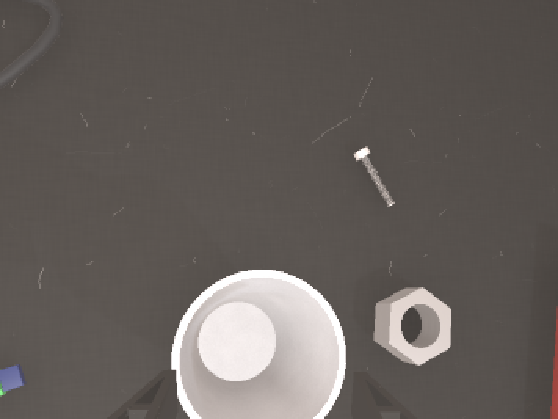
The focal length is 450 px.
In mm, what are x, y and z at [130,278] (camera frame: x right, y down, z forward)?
(-81, 39, 244)

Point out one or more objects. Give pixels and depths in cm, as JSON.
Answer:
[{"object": "cup", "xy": [259, 360], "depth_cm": 24.6}, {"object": "nut", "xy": [428, 335], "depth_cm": 26.5}, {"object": "bolt", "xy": [372, 171], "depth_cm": 28.2}]

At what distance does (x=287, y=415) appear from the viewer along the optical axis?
188mm

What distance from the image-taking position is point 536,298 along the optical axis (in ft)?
0.977

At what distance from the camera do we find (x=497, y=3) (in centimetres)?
33.5

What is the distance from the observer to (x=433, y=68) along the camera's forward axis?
12.32 inches

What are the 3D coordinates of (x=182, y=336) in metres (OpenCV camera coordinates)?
(-0.037, 0.050, 0.170)

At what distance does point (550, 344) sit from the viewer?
11.57 inches

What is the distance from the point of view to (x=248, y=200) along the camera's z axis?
267 mm

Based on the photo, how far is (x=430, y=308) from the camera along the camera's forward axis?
260 millimetres

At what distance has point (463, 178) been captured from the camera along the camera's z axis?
0.302 meters

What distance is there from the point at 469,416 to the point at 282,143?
0.672 ft
